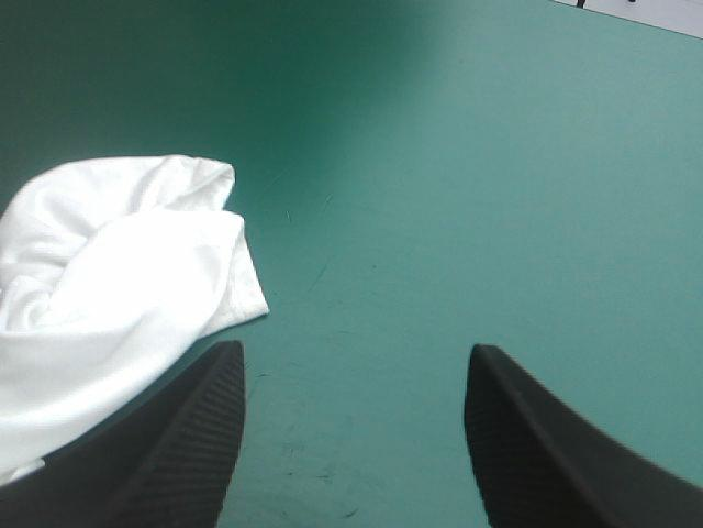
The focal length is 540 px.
### Identify the one closer to the camera: the spot at pixel 160,32 or the spot at pixel 436,503.
The spot at pixel 436,503.

### closest to cam between the spot at pixel 164,353 and the spot at pixel 285,35?
The spot at pixel 164,353.

### distance from camera to the spot at pixel 326,495?
About 11.7 inches.

